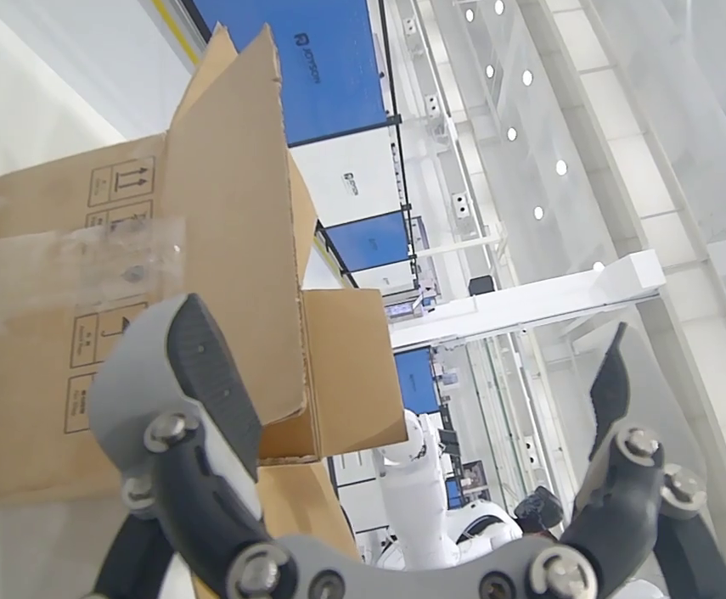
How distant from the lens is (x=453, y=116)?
6937mm

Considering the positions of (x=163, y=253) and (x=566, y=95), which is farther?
(x=566, y=95)

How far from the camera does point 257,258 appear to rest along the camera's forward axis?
0.229 metres

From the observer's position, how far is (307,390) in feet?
1.762

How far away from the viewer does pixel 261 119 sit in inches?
9.59

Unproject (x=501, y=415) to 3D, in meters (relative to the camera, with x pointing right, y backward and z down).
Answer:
(2.409, -6.808, 2.024)

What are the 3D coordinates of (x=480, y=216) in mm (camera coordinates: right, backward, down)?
(2004, -6777, -1414)

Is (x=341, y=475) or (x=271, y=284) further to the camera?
(x=341, y=475)

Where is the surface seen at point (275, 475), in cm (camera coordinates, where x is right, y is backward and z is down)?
(-7.3, -34.6, 14.9)

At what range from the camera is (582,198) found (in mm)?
5253

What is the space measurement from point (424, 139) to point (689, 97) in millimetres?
3892

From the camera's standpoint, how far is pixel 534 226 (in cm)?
642.7

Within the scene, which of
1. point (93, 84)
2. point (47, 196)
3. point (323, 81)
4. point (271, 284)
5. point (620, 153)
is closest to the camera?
point (271, 284)

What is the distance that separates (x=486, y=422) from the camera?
22.354 ft

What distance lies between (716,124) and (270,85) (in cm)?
529.8

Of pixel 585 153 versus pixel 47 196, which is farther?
pixel 585 153

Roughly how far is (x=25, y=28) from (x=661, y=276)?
515.6 cm

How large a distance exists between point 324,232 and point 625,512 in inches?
170.32

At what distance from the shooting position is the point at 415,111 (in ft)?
22.414

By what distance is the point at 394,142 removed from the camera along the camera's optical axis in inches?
130.85

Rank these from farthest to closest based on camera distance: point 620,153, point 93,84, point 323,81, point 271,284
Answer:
1. point 620,153
2. point 323,81
3. point 93,84
4. point 271,284

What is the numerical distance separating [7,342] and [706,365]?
17.319 feet

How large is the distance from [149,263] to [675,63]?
18.748 feet
